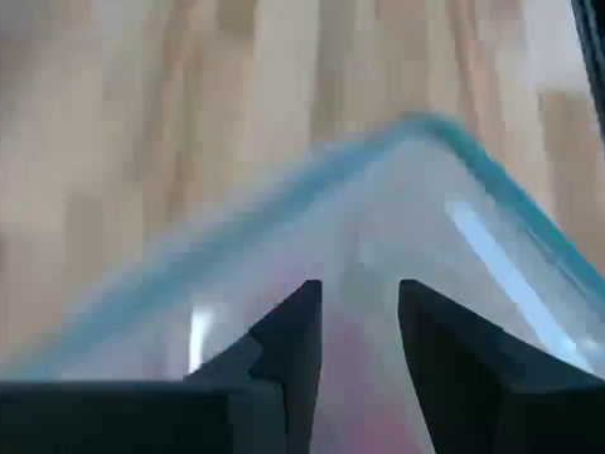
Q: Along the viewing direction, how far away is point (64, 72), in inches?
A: 11.4 in
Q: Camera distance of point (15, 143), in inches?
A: 10.3 in
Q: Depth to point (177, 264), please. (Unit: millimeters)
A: 244 mm
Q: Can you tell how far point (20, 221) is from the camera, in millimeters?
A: 242 mm
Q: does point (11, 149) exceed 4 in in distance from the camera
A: yes
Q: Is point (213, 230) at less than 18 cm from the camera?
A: no
